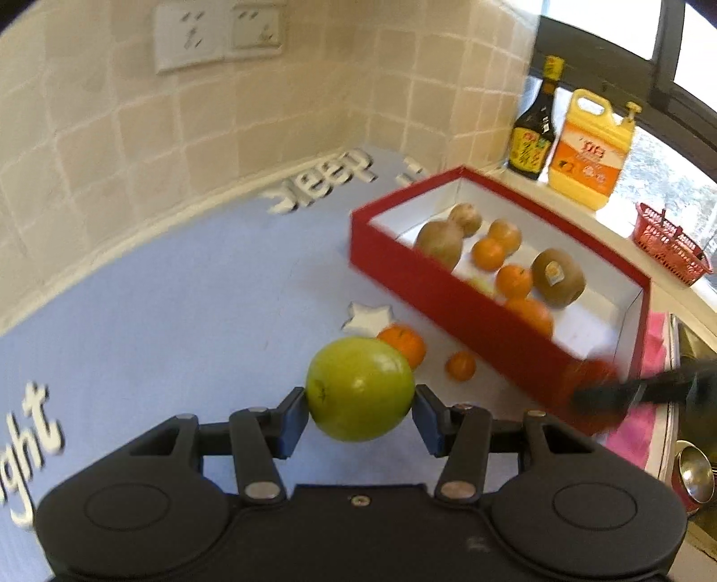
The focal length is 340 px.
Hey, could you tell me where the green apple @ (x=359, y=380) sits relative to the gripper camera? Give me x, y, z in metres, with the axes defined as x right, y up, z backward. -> 0.000, -0.027, -0.129
